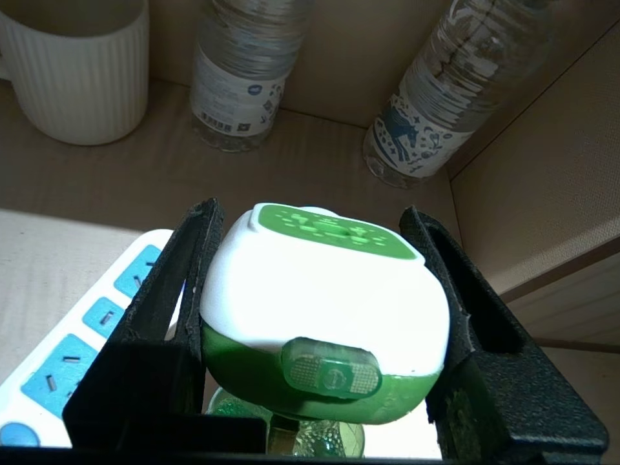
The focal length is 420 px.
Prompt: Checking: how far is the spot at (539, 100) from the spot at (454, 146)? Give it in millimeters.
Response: 64 millimetres

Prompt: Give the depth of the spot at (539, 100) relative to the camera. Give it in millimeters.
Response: 313 millimetres

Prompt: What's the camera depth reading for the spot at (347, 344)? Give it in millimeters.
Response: 71 millimetres

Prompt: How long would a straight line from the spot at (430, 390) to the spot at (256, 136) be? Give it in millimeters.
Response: 278 millimetres

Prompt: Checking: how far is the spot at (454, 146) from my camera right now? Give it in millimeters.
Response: 325 millimetres

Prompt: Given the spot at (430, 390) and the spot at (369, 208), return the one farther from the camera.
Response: The spot at (369, 208)

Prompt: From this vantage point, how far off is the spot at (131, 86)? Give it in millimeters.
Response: 290 millimetres

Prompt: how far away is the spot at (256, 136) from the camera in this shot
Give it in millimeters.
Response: 332 millimetres

